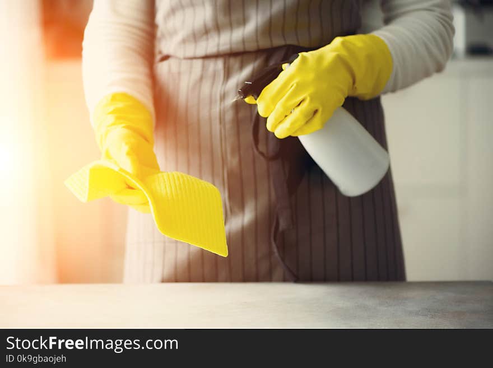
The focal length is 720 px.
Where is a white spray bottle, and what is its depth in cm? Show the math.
Location: (336, 145)
Opposite edges: (256, 78), (379, 180)
Size in the image = sqrt((379 - 256)^2 + (180 - 78)^2) = 160 px
True size: about 22.7 cm
Distance from the camera = focal length * true size / size in the image = 720 * 22.7 / 160 = 102.2 cm
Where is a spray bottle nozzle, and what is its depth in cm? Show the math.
Location: (263, 79)
Opposite edges: (240, 97), (297, 54)
Size in the image = sqrt((297 - 240)^2 + (97 - 54)^2) = 71 px
True size: about 9.8 cm
Distance from the camera = focal length * true size / size in the image = 720 * 9.8 / 71 = 99.4 cm
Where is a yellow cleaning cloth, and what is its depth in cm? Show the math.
Location: (164, 201)
Opposite edges: (78, 171), (223, 224)
Size in the image = sqrt((223 - 78)^2 + (224 - 171)^2) = 154 px
True size: about 20.8 cm
Distance from the camera = focal length * true size / size in the image = 720 * 20.8 / 154 = 97.2 cm
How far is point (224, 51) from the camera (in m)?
1.13
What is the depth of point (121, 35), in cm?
116.0
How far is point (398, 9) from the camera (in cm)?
115.7
